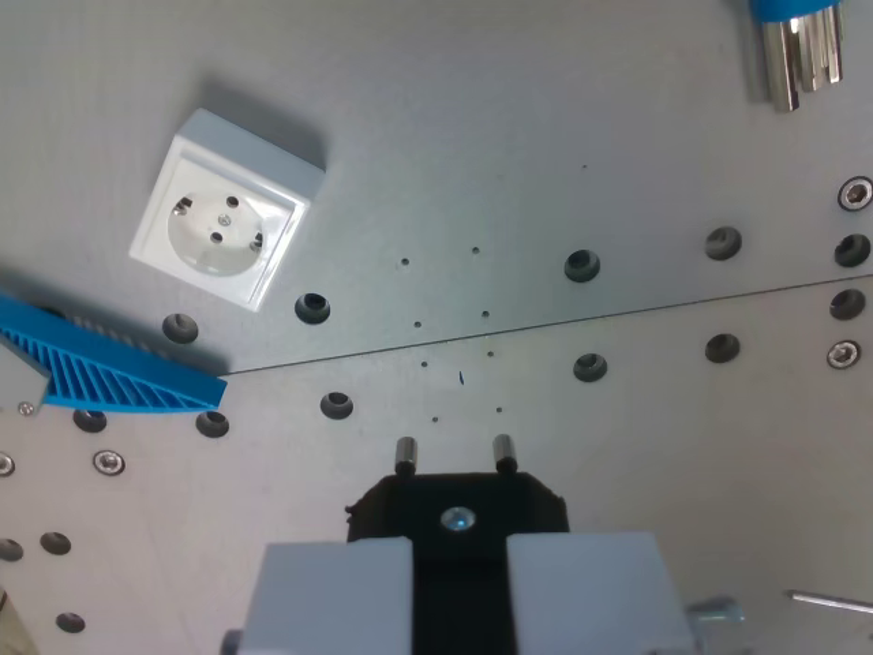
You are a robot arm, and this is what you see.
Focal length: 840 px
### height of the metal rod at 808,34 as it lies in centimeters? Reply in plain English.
It stands 1.5 centimetres high.

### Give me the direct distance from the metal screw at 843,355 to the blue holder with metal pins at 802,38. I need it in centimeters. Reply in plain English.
roughly 17.4 centimetres

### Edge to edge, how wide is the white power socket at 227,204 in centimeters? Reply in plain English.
5.8 centimetres or so.

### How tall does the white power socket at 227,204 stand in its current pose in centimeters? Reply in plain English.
Its top is 5.1 centimetres up.

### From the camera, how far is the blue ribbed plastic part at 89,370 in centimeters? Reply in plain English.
The blue ribbed plastic part at 89,370 sits about 40.6 centimetres away.

